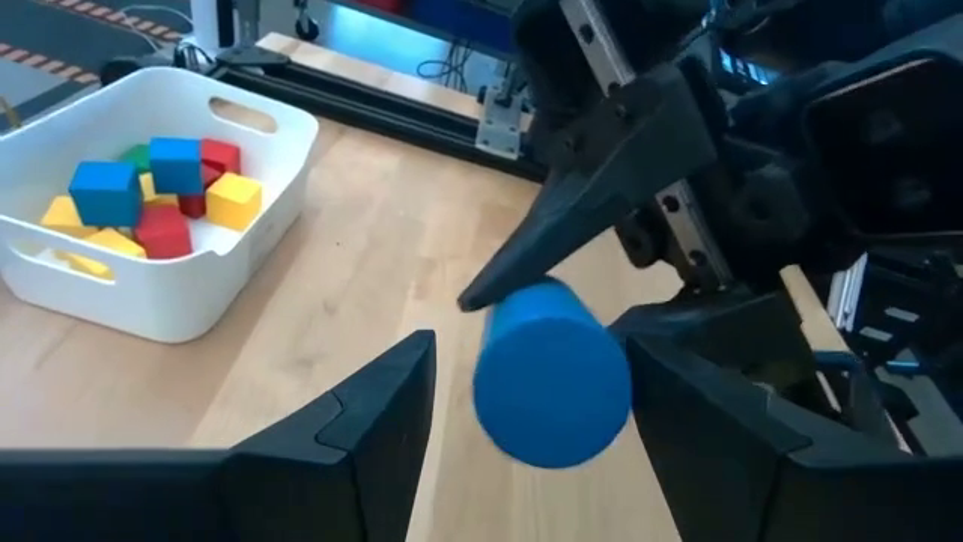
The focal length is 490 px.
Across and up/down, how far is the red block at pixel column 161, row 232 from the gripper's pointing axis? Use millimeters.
Left by 228 mm, down by 28 mm.
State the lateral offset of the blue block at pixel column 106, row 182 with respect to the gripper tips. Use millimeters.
Left by 245 mm.
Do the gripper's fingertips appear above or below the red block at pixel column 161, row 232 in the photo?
Below.
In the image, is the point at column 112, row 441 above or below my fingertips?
Below.
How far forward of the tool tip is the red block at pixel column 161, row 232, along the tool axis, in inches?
8.5 in.
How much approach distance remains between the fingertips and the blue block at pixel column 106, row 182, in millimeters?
202 mm.
